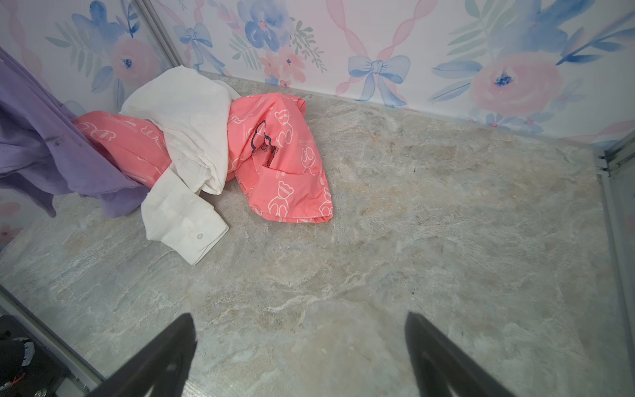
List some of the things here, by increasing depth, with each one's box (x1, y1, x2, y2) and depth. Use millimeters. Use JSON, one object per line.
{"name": "pink printed garment", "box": [227, 93, 333, 223], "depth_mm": 415}
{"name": "white garment", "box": [141, 164, 229, 265], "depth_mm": 448}
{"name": "pink printed garment", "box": [72, 111, 172, 188], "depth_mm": 449}
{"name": "white garment", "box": [120, 66, 239, 195], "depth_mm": 516}

